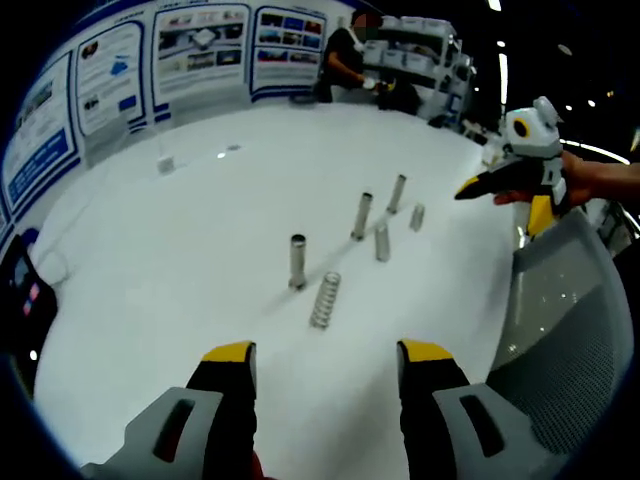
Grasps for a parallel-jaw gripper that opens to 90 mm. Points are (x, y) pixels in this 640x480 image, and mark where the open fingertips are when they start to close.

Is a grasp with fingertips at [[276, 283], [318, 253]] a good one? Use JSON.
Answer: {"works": true}

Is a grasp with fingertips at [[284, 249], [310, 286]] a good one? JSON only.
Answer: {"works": true}

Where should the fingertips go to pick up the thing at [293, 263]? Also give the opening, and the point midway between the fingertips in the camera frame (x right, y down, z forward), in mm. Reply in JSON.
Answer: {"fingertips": [[274, 280], [317, 252]], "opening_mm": 47, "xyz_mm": [-22, 17, 174]}

